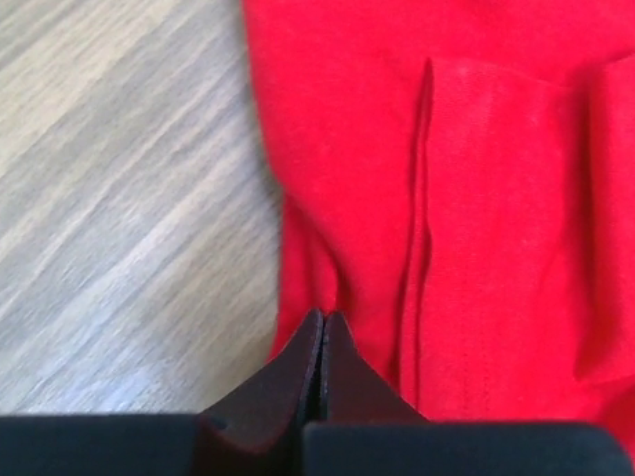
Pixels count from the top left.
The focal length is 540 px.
Operator: Depth-wise, the spot at (235, 48) or the spot at (14, 444): which comes first?
Robot: spot at (14, 444)
Operator: what is distance of the spot at (500, 367) to the camera
Measure in inches. Just the number.
Robot: 6.0
Operator: depth from camera for the spot at (340, 13)
Measure in inches. Just the number.
Robot: 6.1
Operator: Is the spot at (209, 353) less than 4 inches away from where the picture was taken? Return a boolean.
Robot: False
Operator: In this picture, how far from the camera is the spot at (403, 75) (inches)? Just the number.
Robot: 6.1
Operator: If you stretched a string from the spot at (209, 353) straight to the spot at (500, 367), how long would it be (inches)? Just the number.
Robot: 3.3
Operator: I need the actual distance from the spot at (340, 13) to the spot at (14, 444), not the on-screen one. Measure in inches. Just the number.
Robot: 5.7
Operator: how far away is the spot at (385, 160) from the camera in this shot
Measure in inches. Just the number.
Robot: 6.0
